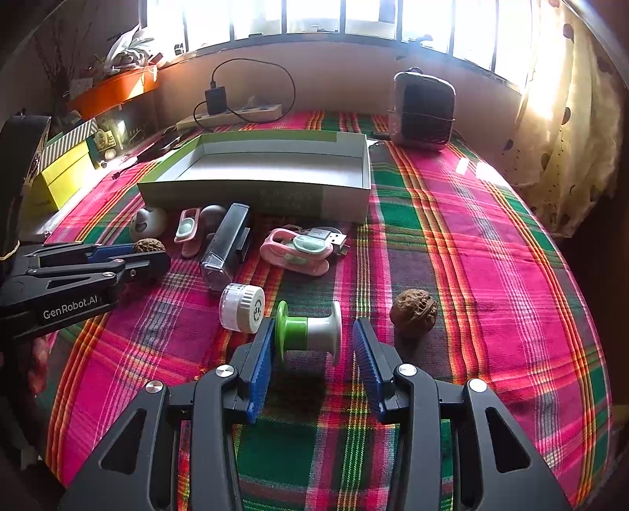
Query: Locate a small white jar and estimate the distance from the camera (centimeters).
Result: (241, 309), 11.9cm
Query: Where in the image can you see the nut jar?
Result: nut jar not found
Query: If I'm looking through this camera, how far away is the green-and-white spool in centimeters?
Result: about 10.5cm
